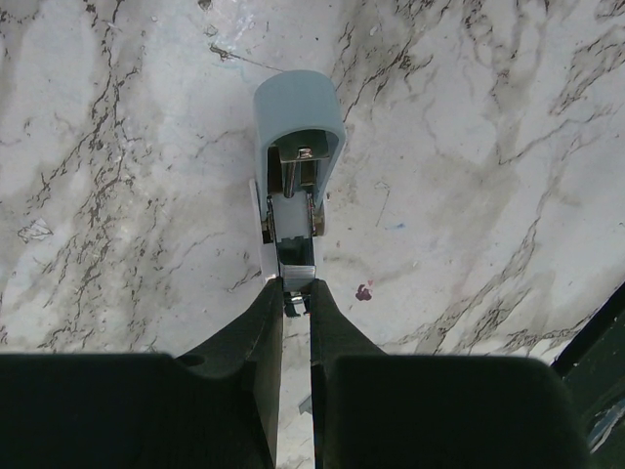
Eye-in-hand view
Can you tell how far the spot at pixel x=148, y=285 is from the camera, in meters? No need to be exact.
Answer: Approximately 0.16 meters
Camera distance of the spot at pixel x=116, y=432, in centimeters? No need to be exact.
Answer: Approximately 3 centimeters
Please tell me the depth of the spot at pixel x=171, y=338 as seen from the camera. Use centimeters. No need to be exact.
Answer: Approximately 18 centimeters
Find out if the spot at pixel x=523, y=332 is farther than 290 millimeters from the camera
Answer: No
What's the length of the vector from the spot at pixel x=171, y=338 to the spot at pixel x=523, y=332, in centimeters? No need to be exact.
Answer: Approximately 19 centimeters
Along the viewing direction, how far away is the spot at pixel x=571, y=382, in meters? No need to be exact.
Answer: Approximately 0.25 meters
